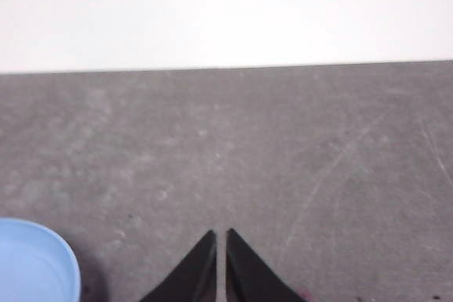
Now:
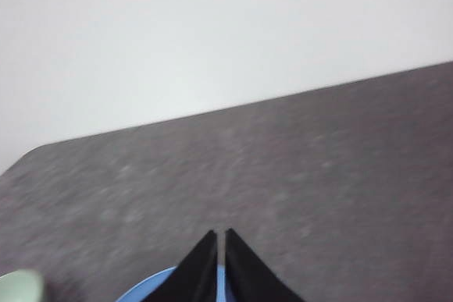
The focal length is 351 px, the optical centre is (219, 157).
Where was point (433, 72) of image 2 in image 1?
[316, 70]
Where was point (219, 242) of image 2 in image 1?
[50, 201]
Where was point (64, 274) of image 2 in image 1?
out of view
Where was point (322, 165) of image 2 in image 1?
[198, 133]
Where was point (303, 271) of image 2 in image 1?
[150, 236]
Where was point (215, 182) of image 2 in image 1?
[66, 139]
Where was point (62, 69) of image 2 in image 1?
out of view
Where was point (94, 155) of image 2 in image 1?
out of view
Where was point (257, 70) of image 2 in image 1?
[144, 33]
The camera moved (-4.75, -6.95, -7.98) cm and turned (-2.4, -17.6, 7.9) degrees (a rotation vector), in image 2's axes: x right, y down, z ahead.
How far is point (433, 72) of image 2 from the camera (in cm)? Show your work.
In image 1: (316, 70)
Lens distortion: small
Corrected for the turn = (316, 70) rotated by (2.4, 17.6, -7.9) degrees = (432, 18)
Shift in y = 18 - 72 = -54 px
Pixels from centre = 18 - 157 = -139 px
Depth = (focal length · move down - pixels from centre · move ahead) / shift = (351 · (-6.95) - (-139) · (-7.98)) / (-54) = (-2439.45 - 1109.22) / (-54) = -3548.67 / (-54) = 65.7 cm
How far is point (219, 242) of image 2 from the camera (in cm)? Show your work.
In image 1: (50, 201)
Lens distortion: small
Corrected for the turn = (50, 201) rotated by (2.4, 17.6, -7.9) degrees = (175, 197)
Shift in y = 197 - 242 = -45 px
Pixels from centre = 197 - 157 = 40 px
Depth = (focal length · move down - pixels from centre · move ahead) / shift = (351 · (-6.95) - 40 · (-7.98)) / (-45) = (-2439.45 - (-319.2)) / (-45) = -2120.25 / (-45) = 47.1 cm
